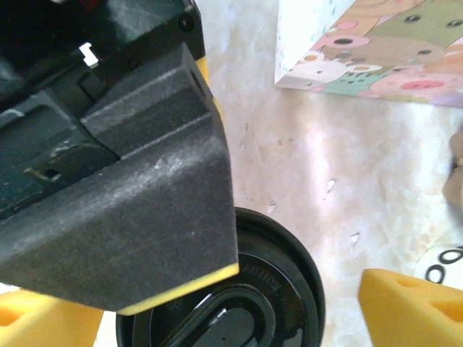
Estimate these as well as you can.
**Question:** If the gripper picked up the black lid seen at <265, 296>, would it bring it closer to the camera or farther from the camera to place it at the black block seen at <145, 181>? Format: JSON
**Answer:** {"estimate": "closer"}

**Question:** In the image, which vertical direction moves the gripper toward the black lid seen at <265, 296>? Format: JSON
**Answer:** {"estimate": "down"}

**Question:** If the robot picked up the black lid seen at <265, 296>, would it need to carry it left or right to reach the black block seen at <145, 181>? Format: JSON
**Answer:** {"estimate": "left"}

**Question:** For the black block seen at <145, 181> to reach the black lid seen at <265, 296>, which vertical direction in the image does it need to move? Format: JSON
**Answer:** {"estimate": "down"}

